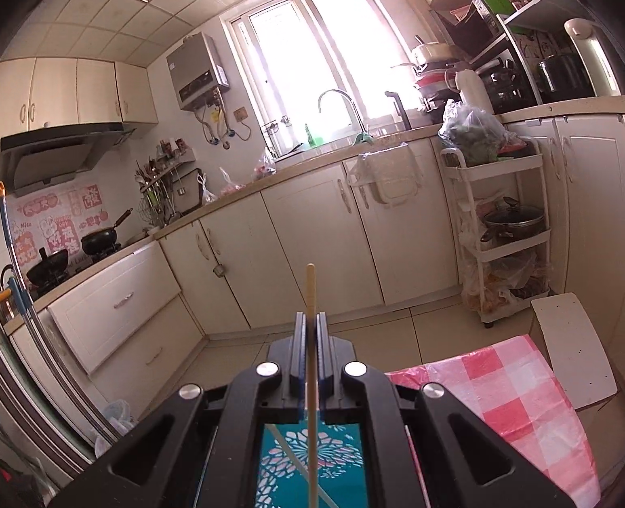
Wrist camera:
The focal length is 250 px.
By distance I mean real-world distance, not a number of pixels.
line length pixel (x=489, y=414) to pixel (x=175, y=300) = 58.4 inches
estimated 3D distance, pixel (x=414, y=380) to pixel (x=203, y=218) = 44.6 inches
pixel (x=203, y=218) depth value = 44.6 inches
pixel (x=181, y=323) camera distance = 50.2 inches
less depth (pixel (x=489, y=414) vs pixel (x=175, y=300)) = Pixel (x=489, y=414)
